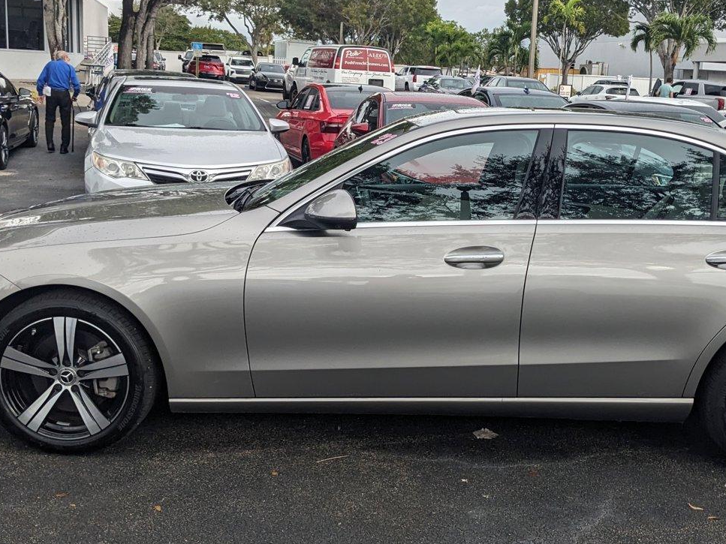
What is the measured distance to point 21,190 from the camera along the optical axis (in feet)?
44.2

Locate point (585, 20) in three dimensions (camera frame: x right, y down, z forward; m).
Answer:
(13.72, -15.50, 58.77)

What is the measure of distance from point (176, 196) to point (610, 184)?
2.25 m

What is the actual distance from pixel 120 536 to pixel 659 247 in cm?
252

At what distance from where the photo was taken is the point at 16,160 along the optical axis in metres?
17.0

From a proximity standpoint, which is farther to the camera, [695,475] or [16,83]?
[16,83]

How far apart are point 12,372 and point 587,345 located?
254 cm

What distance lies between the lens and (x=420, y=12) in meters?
78.6

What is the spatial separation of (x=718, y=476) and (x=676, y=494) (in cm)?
32

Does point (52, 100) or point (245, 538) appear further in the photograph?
point (52, 100)

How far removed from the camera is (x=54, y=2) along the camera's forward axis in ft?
119

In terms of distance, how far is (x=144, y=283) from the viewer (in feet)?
14.1

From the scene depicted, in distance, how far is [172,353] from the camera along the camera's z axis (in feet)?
14.2

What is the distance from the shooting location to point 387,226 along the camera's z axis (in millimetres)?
4291

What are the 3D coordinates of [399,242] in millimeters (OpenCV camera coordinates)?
(159, -128, 4236)

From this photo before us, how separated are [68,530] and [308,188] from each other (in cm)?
172

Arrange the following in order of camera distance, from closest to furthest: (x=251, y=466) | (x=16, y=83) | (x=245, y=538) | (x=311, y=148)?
(x=245, y=538) → (x=251, y=466) → (x=311, y=148) → (x=16, y=83)

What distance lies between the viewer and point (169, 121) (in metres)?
10.7

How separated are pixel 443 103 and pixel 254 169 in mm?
3654

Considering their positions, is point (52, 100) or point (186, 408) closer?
point (186, 408)

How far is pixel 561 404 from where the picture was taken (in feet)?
14.1

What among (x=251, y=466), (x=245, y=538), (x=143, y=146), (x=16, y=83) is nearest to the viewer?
(x=245, y=538)

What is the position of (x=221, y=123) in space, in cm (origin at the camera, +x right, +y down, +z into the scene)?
(-152, -161, 1068)
